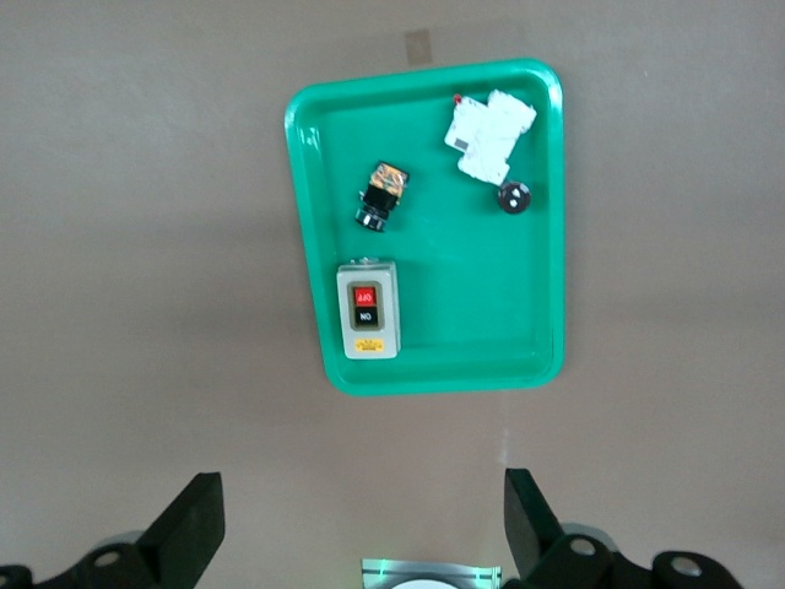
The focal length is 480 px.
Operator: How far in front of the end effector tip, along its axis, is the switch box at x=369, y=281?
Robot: 31.6 centimetres.
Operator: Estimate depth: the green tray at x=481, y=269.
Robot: 51.2 centimetres.
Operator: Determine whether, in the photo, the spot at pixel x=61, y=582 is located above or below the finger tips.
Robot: Below.
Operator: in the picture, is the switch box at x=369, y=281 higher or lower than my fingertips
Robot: Higher.
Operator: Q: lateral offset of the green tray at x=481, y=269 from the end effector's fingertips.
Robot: 10.1 centimetres right.
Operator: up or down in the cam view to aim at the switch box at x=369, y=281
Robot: Up.
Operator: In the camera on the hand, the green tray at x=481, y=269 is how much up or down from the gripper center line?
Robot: 6.4 centimetres up.
